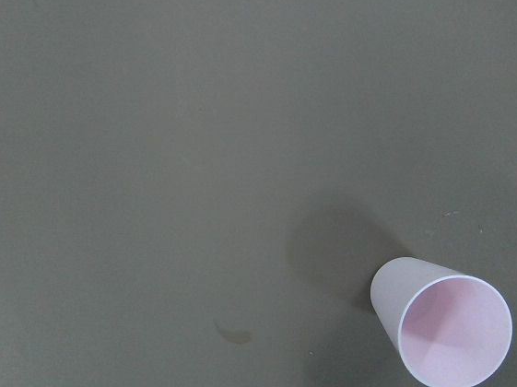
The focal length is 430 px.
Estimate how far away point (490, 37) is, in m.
0.352
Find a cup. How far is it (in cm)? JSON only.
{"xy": [445, 320], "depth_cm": 34.0}
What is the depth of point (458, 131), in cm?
35.5
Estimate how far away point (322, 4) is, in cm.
34.1
